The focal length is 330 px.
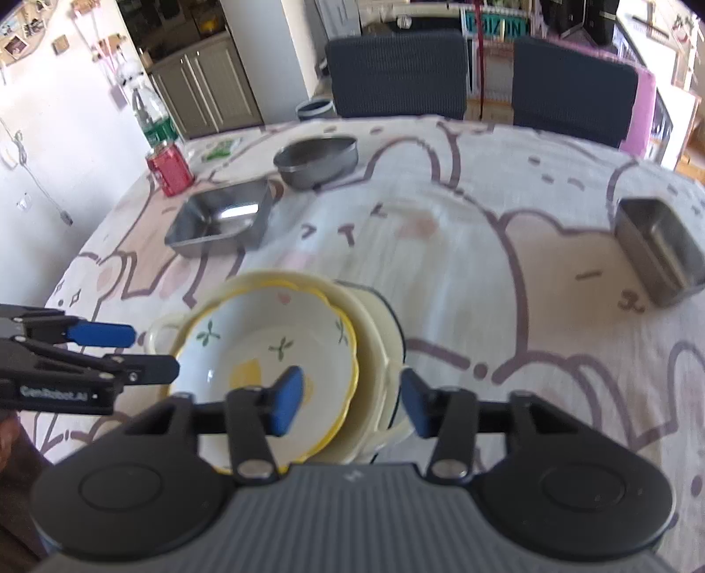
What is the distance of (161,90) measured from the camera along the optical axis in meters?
2.004

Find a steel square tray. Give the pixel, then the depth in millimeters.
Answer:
[220, 218], 430 millimeters

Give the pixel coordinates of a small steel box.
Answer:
(661, 251)

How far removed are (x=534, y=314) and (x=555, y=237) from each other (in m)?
0.111

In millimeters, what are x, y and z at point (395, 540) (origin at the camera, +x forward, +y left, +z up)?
(40, -7, -37)

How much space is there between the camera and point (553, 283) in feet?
0.925

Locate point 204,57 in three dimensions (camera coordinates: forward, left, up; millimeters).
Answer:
(1735, 1090, 1778)

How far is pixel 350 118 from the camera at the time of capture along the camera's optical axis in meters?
0.889

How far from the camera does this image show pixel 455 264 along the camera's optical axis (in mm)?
315

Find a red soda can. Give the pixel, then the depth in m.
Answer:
[169,170], 0.472 m

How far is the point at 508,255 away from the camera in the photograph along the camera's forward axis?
12.19 inches

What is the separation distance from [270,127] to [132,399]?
1.826 feet

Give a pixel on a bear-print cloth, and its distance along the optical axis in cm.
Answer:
(506, 309), 27.7 cm

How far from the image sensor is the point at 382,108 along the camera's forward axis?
83.8cm

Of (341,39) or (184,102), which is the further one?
(184,102)

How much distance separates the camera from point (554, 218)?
32.8cm

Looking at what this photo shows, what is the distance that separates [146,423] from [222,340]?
197 millimetres

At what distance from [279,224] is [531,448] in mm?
387

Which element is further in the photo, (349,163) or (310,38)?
(310,38)

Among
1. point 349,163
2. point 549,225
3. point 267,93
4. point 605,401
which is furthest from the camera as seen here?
point 267,93

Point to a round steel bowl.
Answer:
(317, 161)

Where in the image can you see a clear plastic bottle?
[152,115]

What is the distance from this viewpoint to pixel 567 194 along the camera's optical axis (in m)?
0.346
